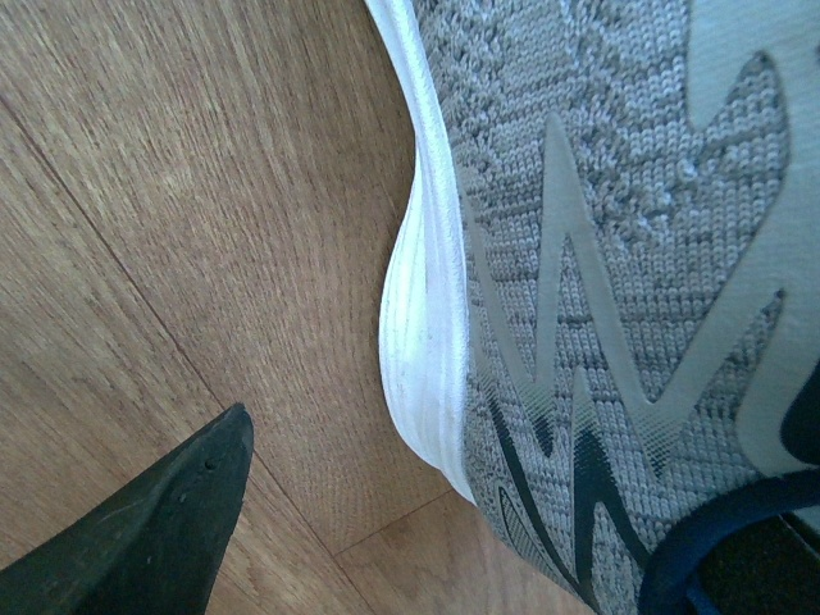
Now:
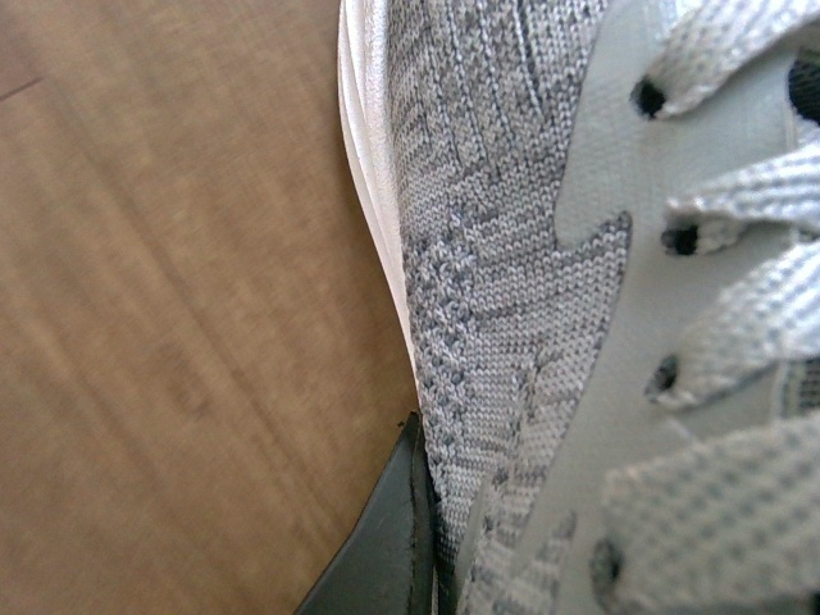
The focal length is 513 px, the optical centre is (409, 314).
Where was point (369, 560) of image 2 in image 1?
on the gripper
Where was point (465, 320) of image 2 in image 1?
moved
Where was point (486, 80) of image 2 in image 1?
out of view
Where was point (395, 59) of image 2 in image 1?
out of view
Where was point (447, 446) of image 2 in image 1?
moved
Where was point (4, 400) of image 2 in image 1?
out of view
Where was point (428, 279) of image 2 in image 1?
moved
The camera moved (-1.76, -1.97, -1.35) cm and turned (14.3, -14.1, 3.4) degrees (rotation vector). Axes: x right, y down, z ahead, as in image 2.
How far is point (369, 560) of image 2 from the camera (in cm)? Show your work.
Same point in image 1: it moves with the camera, so can't triangulate
Estimated depth ≈ 6.3 cm
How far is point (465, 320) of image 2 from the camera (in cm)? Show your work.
Same point in image 1: it moved, so can't triangulate
Estimated depth ≈ 7.5 cm
